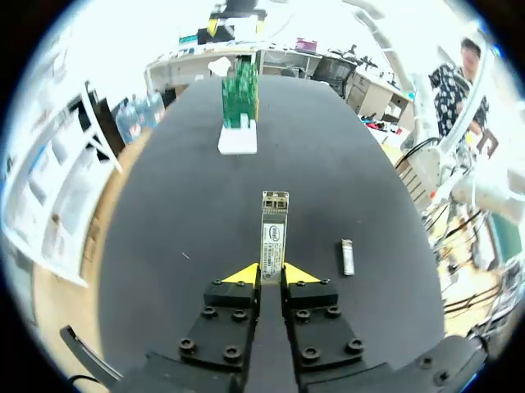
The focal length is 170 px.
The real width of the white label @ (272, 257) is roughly 0.5 in.
